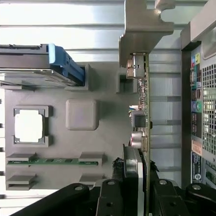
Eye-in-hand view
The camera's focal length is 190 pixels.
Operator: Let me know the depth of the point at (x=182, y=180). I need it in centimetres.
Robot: about 29.9 cm
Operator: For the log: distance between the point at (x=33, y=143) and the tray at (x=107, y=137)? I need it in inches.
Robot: about 4.5 in
